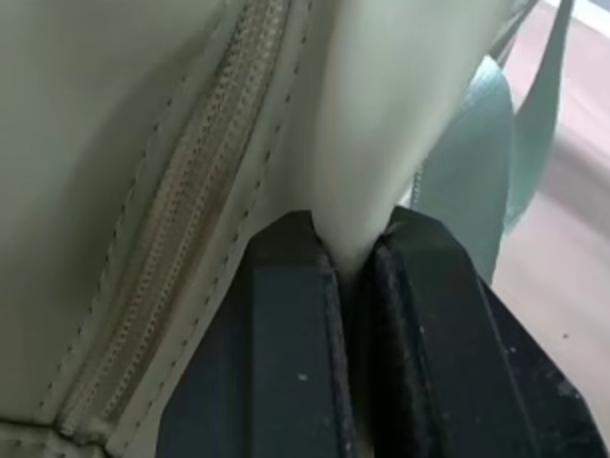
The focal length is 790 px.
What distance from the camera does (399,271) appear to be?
0.251ft

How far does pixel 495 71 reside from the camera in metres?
0.120

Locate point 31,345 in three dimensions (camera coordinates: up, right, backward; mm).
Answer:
(-16, -38, -107)

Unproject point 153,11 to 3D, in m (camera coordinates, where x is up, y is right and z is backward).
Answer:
(0.026, -0.018, -0.093)

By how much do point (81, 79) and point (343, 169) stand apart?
0.035m

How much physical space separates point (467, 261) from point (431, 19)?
3.1 cm

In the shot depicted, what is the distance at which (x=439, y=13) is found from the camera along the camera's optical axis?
92mm

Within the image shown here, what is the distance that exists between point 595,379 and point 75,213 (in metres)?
0.265

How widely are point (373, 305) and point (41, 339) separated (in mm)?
51

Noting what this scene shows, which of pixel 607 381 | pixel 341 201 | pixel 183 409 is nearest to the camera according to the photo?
pixel 183 409

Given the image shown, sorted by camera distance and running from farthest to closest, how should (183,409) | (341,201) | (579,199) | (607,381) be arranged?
(579,199) > (607,381) > (341,201) > (183,409)

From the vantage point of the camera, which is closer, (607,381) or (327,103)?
(327,103)

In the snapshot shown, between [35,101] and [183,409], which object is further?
[35,101]

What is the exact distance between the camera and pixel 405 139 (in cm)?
8.6

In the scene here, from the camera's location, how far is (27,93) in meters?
0.096

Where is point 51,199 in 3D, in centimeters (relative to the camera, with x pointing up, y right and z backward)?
(0.4, -3.3, -10.1)

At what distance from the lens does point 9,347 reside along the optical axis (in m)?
0.107

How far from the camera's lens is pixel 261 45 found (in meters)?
0.094

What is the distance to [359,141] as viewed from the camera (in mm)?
86

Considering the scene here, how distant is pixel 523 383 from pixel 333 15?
4.7 cm

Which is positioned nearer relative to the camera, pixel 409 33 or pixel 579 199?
pixel 409 33

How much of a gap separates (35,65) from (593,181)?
1.349 ft

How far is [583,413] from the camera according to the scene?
0.216 ft
